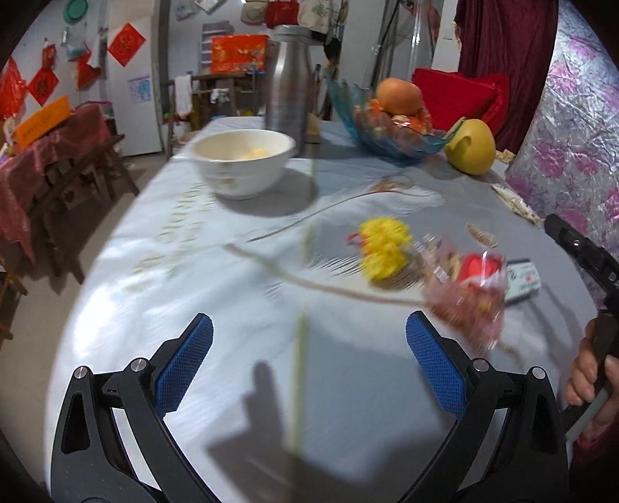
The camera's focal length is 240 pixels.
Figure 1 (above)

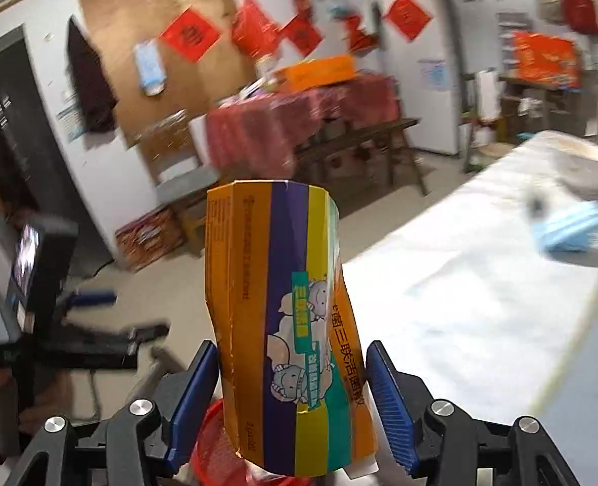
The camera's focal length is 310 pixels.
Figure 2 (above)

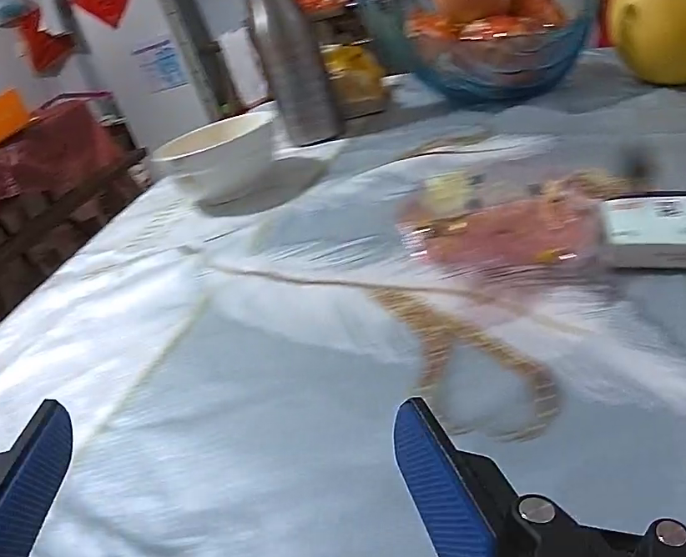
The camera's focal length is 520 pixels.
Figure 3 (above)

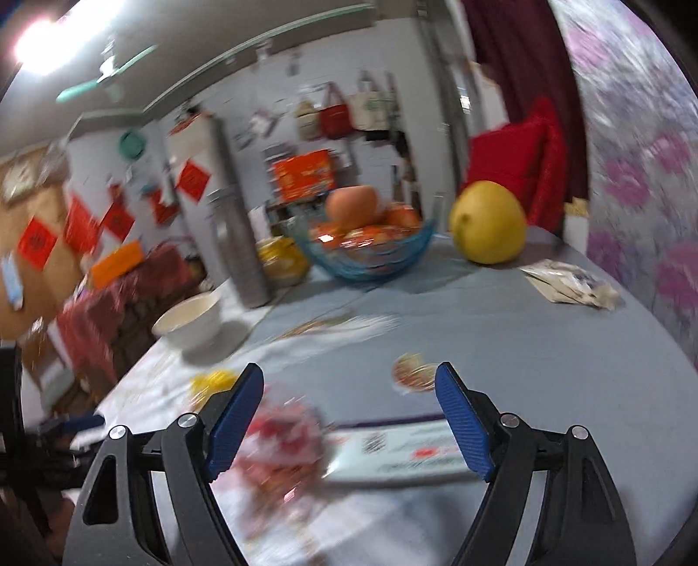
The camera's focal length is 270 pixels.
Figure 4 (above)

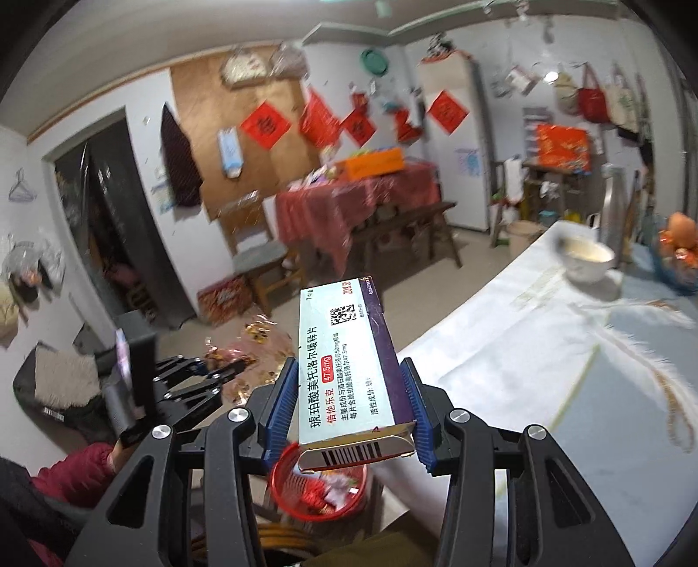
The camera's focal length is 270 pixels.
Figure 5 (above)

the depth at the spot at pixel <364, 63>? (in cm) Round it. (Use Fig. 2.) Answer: 255
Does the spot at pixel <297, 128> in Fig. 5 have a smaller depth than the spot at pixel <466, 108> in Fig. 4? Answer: No
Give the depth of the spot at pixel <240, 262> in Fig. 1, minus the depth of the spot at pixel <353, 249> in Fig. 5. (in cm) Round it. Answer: -138
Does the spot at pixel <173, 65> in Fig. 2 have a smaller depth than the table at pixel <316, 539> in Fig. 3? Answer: No
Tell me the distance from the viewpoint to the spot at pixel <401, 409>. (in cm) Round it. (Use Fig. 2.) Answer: 7
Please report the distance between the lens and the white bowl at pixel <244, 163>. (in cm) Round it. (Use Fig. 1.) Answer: 20
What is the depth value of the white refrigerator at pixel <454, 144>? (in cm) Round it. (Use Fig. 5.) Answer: 203
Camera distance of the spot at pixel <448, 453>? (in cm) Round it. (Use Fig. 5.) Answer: 6
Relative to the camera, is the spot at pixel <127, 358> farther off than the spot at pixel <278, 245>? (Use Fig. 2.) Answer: Yes
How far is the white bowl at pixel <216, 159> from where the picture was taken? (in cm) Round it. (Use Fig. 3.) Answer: 39
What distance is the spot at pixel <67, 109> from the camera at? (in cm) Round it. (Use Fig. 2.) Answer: 134
